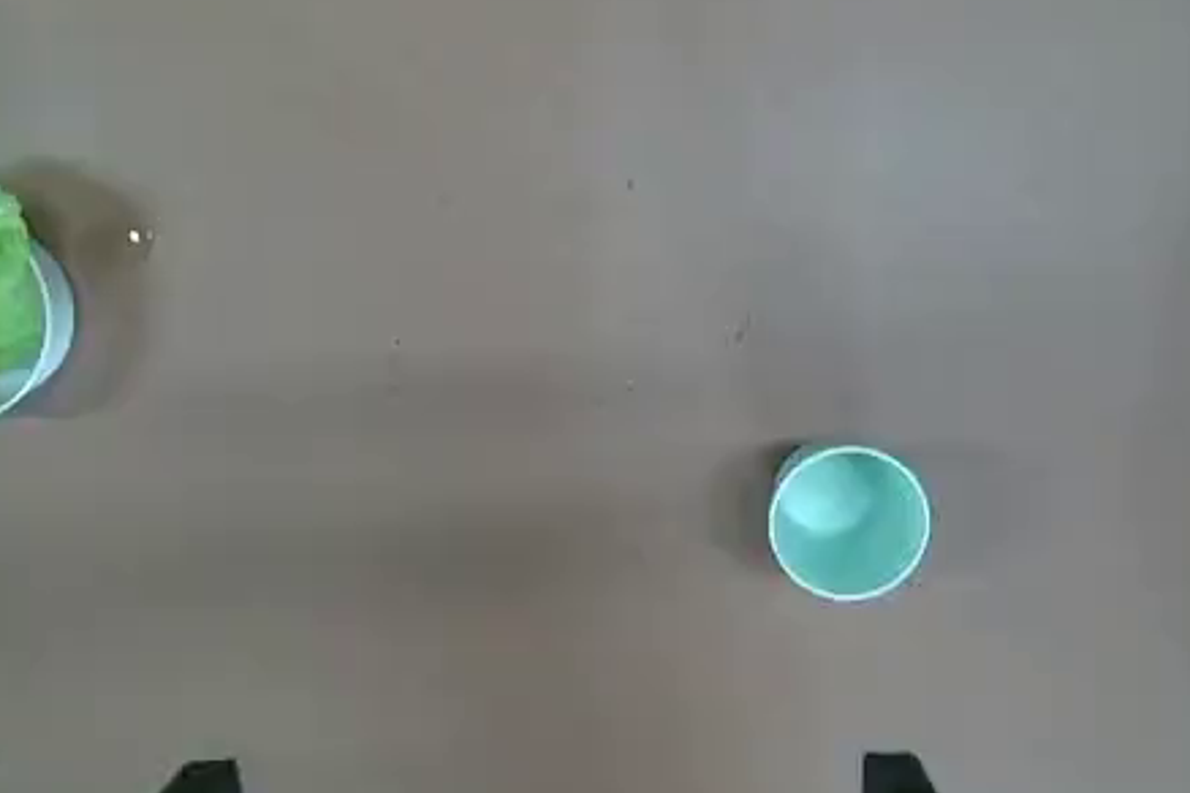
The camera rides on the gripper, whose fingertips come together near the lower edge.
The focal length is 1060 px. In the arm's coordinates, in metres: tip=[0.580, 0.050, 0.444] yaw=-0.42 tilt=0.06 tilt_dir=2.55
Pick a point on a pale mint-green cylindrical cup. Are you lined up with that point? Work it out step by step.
Pale mint-green cylindrical cup: pixel (849, 514)
Going straight down, the gripper lands at: (657, 409)
Offset right in the image ≈ 0.104 m
Offset up in the image ≈ -0.054 m
Image right, in the arm's axes = (cos(yaw), sin(yaw)) = (cos(-0.42), sin(-0.42)) = (0.913, -0.408)
Image up, in the arm's axes = (-sin(yaw), cos(yaw)) = (0.408, 0.913)
Move = offset right * image right + offset up * image up = 0.104 * (0.913, -0.408) + (-0.054) * (0.408, 0.913) = (0.073, -0.092) m
New position = tip + move = (0.580, 0.050) + (0.073, -0.092) = (0.653, -0.042) m
Distance to move = sqrt(0.073^2 + (-0.092)^2) = 0.117 m
Lined up (within 0.02 m)? 0.117 >= 0.02, so no
